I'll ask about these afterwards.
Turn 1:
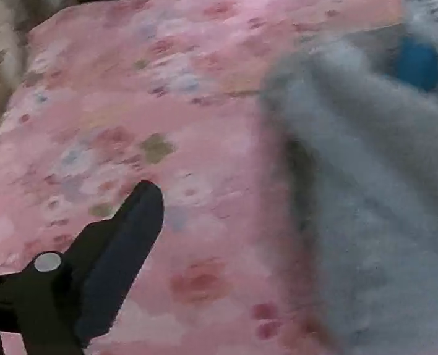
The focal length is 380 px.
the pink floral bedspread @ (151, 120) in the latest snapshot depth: 321 millimetres
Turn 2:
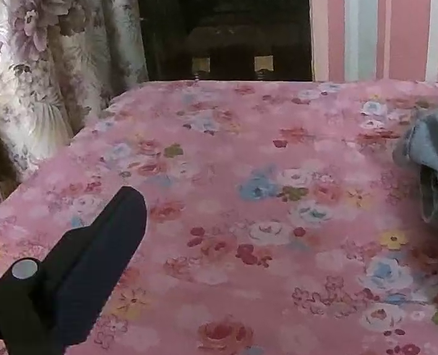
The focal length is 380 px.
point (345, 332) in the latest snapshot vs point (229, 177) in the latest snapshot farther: Point (229, 177) in the latest snapshot
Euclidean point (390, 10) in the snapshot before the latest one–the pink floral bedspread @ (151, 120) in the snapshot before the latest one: 301 millimetres
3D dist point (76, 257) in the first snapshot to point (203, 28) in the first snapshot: 353 millimetres
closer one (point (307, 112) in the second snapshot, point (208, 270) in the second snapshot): Point (208, 270) in the second snapshot
